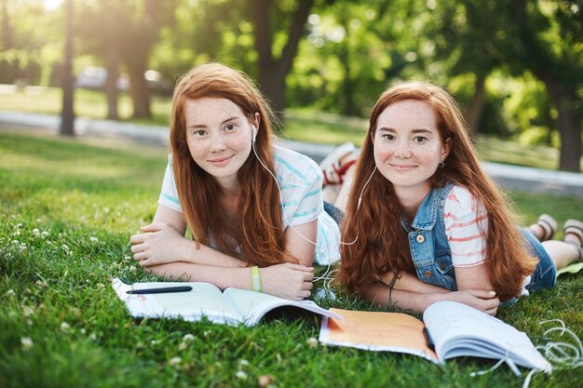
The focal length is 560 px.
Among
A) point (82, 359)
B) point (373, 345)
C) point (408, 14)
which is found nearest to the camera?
point (82, 359)

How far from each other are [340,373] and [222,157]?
1502 mm

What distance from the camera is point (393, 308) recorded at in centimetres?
332

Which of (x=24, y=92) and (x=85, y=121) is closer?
(x=85, y=121)

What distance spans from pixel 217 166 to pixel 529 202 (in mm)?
6284

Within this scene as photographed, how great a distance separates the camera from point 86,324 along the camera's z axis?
7.87 ft

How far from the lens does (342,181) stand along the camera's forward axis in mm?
5086

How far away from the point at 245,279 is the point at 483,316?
1.29 m

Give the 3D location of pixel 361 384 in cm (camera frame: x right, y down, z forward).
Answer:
(27, 73, 215)

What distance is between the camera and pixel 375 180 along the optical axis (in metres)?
3.44

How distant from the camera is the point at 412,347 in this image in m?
2.52

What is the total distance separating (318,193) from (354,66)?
109 feet

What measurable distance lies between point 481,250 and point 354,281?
2.66 feet

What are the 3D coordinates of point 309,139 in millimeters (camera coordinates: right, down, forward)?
(578, -1748, 17938)

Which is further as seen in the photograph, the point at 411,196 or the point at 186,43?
the point at 186,43

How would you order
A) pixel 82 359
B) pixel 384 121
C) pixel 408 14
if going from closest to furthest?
pixel 82 359 < pixel 384 121 < pixel 408 14

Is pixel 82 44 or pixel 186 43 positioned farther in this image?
pixel 186 43

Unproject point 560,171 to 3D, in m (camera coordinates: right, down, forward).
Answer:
(6.60, -0.55, 13.84)

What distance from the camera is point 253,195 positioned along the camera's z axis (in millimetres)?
3463

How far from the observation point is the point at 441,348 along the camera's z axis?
2.44 m

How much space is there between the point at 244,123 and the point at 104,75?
115ft

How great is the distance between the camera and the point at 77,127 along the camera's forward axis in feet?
53.6

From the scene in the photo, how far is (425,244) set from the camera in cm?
326
